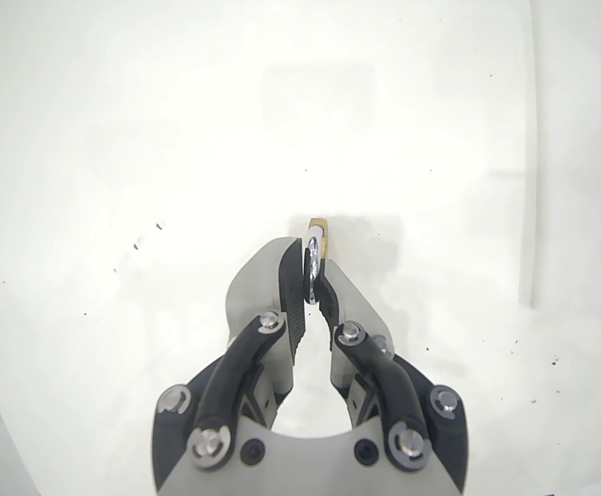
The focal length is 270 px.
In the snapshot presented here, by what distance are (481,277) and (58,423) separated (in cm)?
38.5

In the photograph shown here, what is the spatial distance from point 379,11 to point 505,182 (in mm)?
126

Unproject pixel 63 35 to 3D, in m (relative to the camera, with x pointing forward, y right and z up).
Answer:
(0.201, -0.180, 0.160)

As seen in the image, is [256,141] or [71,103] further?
[71,103]

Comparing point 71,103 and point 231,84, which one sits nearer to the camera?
point 231,84

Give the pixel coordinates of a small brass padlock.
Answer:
(319, 236)

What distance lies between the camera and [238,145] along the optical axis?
0.182m

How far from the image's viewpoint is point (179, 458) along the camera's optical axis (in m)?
0.059

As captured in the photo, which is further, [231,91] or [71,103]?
[71,103]

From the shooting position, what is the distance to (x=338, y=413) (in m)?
0.186

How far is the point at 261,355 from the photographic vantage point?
8.1 centimetres

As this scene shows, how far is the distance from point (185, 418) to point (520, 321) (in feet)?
0.632

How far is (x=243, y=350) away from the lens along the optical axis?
0.265 ft

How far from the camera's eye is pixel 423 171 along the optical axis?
0.162 m

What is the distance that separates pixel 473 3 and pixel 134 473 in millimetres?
440

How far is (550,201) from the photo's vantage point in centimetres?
14.9

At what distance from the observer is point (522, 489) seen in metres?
0.166

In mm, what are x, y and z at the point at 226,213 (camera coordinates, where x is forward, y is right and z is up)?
(188, -50, 23)
